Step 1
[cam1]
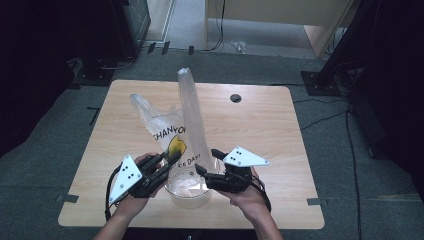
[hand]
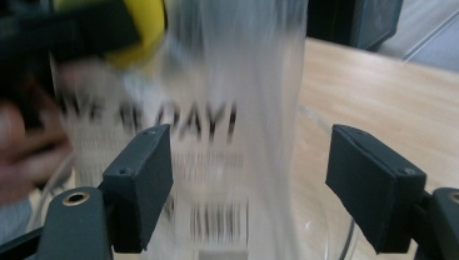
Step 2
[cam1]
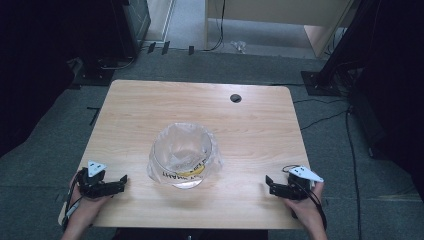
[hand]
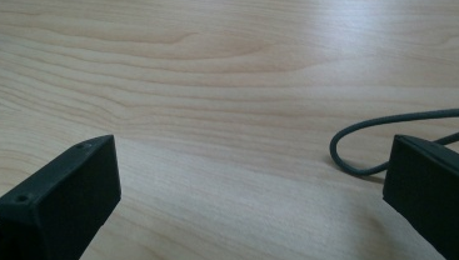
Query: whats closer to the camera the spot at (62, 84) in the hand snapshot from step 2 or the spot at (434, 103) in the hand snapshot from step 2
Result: spot at (434, 103) in the hand snapshot from step 2
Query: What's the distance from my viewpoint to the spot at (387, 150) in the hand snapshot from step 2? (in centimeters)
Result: 11.9
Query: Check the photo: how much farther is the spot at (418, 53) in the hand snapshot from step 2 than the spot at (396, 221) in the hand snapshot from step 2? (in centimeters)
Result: 4.6
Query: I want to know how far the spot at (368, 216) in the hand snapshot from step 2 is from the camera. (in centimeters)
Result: 10.4
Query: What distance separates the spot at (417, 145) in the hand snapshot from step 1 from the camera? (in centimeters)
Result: 33.7
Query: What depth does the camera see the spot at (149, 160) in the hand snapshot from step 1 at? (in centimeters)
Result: 7.5
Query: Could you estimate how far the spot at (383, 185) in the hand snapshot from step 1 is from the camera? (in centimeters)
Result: 7.2
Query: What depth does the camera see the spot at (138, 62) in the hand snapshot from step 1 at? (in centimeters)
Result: 12.4
